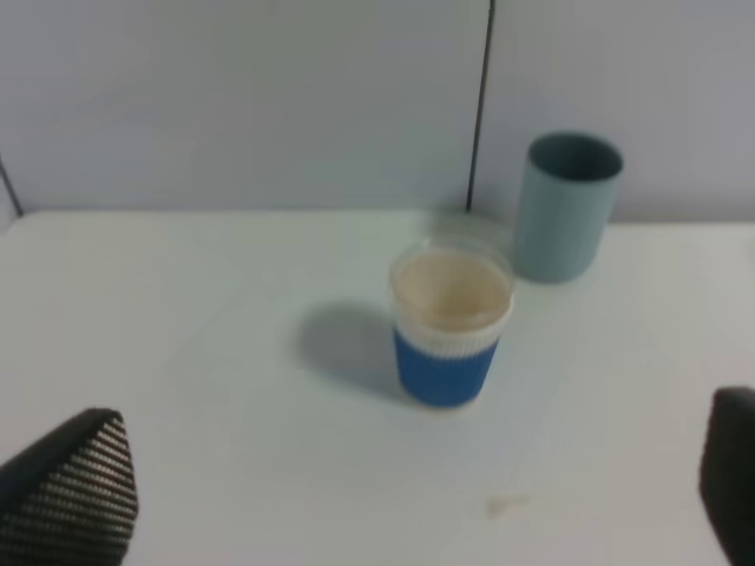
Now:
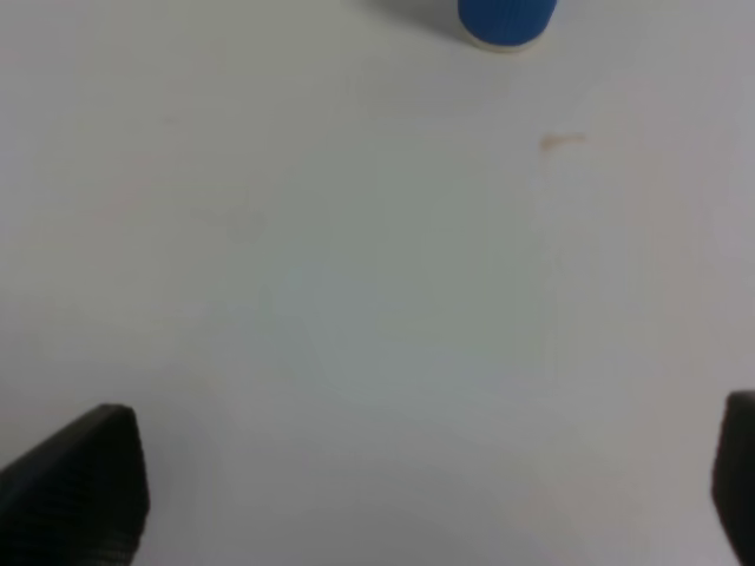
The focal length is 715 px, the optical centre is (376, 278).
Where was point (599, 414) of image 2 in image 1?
out of view
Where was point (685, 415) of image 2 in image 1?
out of view
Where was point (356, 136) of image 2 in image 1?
[290, 542]
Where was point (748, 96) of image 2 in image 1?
[675, 480]
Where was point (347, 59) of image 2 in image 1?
[282, 453]
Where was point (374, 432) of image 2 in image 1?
out of view
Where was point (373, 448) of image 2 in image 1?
out of view
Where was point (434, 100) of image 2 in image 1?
[370, 496]
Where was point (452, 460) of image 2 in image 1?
out of view
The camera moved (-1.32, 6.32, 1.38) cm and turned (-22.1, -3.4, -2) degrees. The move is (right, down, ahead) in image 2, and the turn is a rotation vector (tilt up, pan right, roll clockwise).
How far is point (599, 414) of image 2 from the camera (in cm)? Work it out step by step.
In image 1: out of view, so can't triangulate
Estimated depth ≈ 31.7 cm
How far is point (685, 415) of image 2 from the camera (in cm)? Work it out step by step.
In image 1: out of view, so can't triangulate
Estimated depth ≈ 31.8 cm
